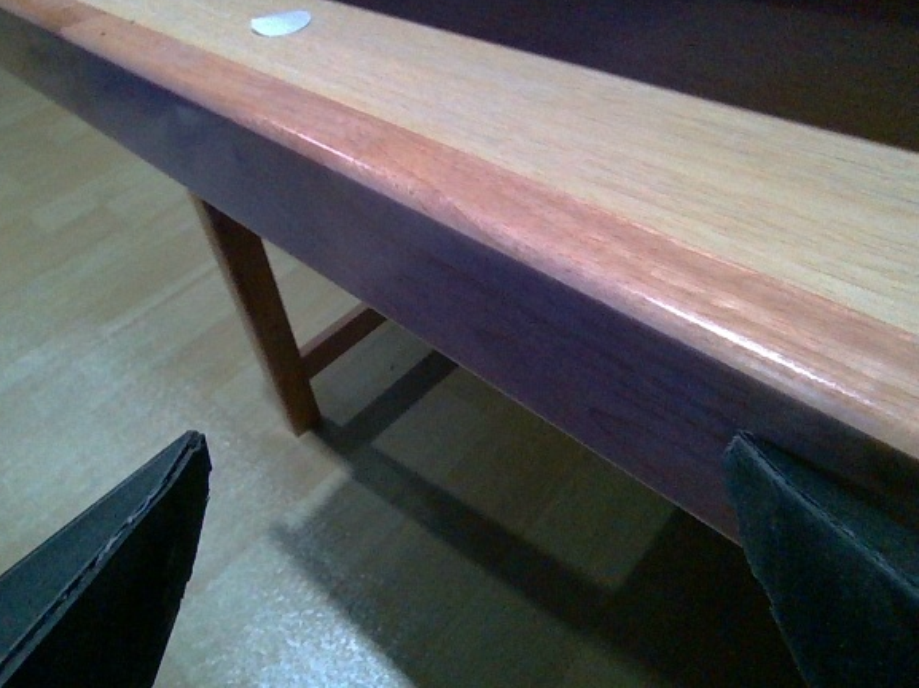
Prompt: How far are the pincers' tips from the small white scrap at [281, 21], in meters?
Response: I'd put it at 0.227m.

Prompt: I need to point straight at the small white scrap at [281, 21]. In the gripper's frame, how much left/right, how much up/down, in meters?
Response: Move the gripper 0.062m left and 0.043m up.

